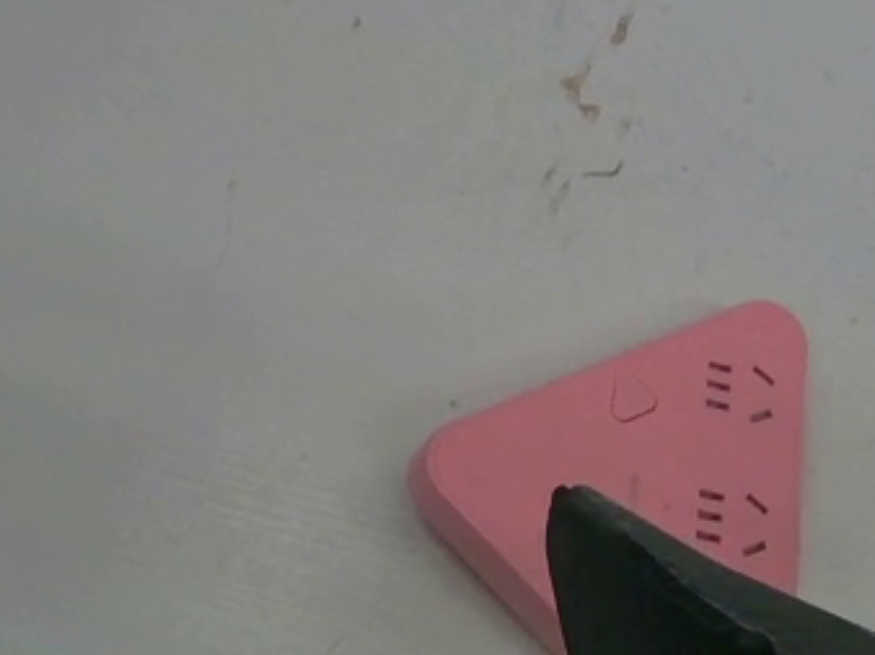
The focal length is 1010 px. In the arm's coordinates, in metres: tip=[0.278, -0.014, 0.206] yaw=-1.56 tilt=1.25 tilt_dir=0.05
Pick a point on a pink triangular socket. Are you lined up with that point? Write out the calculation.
Pink triangular socket: pixel (682, 425)
Going straight down, the gripper lands at: (351, 652)
Gap right in the image: about 0.105 m
Gap up in the image: about 0.060 m
Image right, in the arm's axes = (cos(yaw), sin(yaw)) = (cos(-1.56), sin(-1.56)) = (0.011, -1.000)
Image up, in the arm's axes = (-sin(yaw), cos(yaw)) = (1.000, 0.011)
Move = gap right * image right + gap up * image up = 0.105 * (0.011, -1.000) + 0.060 * (1.000, 0.011) = (0.061, -0.104) m
Goal = tip + move = (0.278, -0.014) + (0.061, -0.104) = (0.339, -0.118) m
Distance to move = sqrt(0.061^2 + (-0.104)^2) = 0.121 m
Lined up (within 0.02 m)? 0.121 >= 0.02, so no
